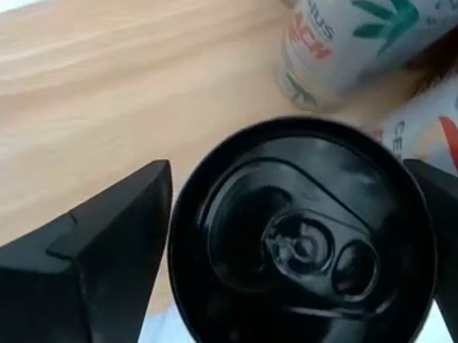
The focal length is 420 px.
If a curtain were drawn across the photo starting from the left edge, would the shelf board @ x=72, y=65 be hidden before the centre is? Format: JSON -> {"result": "yes"}
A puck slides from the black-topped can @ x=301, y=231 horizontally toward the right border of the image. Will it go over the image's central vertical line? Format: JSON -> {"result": "no"}
